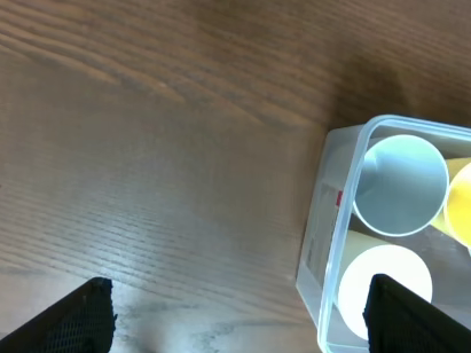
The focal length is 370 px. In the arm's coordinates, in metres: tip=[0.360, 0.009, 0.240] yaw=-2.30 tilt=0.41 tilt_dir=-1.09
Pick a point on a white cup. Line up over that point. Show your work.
White cup: at (403, 178)
Going straight down, the gripper lands at: (189, 178)
Error right in the picture ≈ 0.182 m
Error up in the picture ≈ 0.005 m
Picture right, in the arm's axes = (cos(yaw), sin(yaw)) = (cos(-2.30), sin(-2.30)) = (-0.666, -0.746)
Picture up, in the arm's axes = (-sin(yaw), cos(yaw)) = (0.746, -0.666)
Move = error right * picture right + error up * picture up = 0.182 * (-0.666, -0.746) + 0.005 * (0.746, -0.666) = (-0.117, -0.139) m
Goal = tip + move = (0.360, 0.009) + (-0.117, -0.139) = (0.243, -0.130) m
Distance to move = sqrt((-0.117)^2 + (-0.139)^2) = 0.182 m
Lined up to begin with (within 0.02 m)? 0.182 >= 0.02, so no
